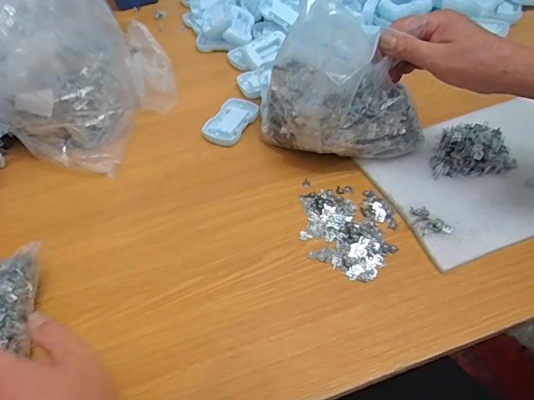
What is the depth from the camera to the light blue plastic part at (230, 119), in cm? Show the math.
Opposite edges: (247, 100), (212, 143)
Actual size parallel to the image plane ≈ 8.2 cm
Size in the image = sqrt((247 - 212)^2 + (143 - 100)^2) = 55 px
Focal length ≈ 410 px
Depth = focal length * actual size / size in the image = 410 * 8.2 / 55 = 61.1 cm
